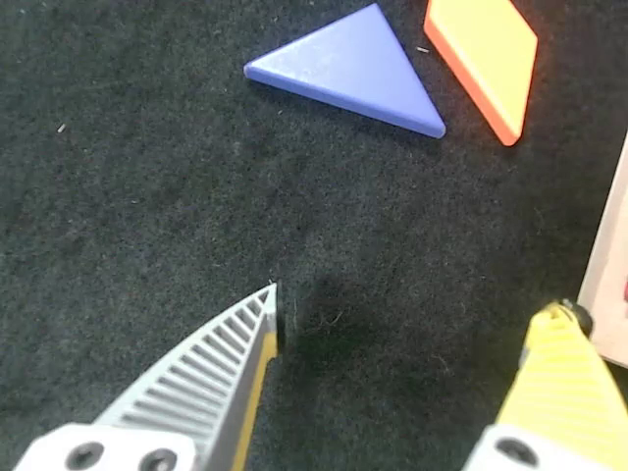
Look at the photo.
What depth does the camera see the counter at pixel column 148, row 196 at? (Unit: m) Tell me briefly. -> I'd say 0.144m.
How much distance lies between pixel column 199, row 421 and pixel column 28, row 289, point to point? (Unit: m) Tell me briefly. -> They're about 0.092m apart.
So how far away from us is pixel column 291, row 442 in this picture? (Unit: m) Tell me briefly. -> That's 0.133m.
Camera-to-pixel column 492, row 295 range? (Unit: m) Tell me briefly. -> Roughly 0.136m.
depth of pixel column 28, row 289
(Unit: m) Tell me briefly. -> 0.142m from the camera.
